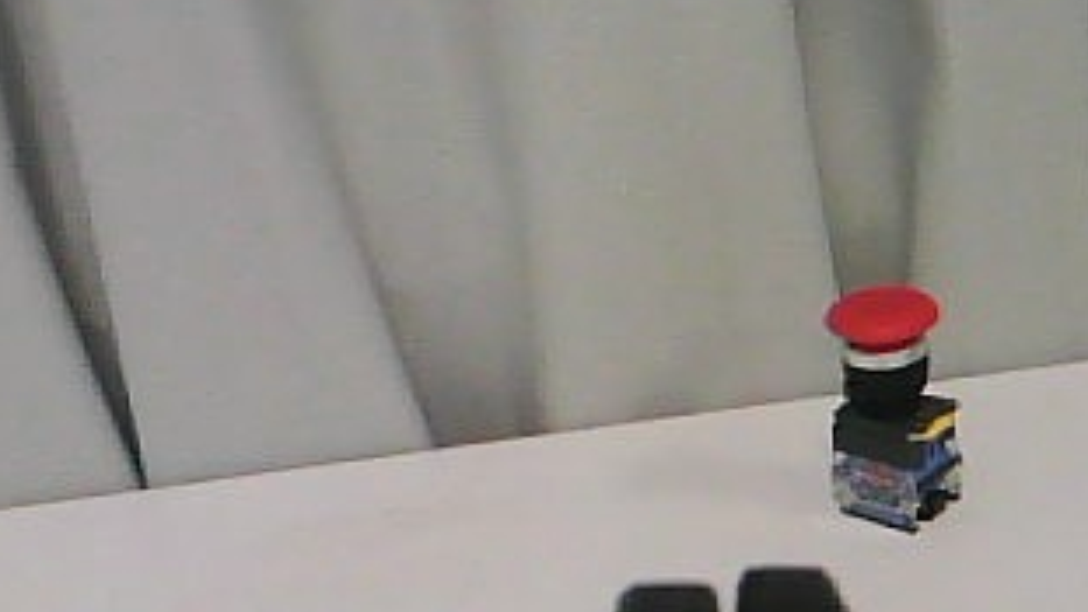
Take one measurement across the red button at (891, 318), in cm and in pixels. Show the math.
Real span ≈ 3.6 cm
Opposite edges: (827, 318), (939, 318)
Span in the image = 939 - 827 = 112 px
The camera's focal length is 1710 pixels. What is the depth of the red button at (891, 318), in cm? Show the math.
Depth = focal length × real span / span in the image = 1710 × 3.6 / 112 = 55.0 cm
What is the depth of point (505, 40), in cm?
61.9
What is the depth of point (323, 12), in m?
0.625
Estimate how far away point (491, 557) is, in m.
0.589
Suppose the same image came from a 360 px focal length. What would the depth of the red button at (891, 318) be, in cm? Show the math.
Depth = focal length × real span / span in the image = 360 × 3.6 / 112 = 11.6 cm
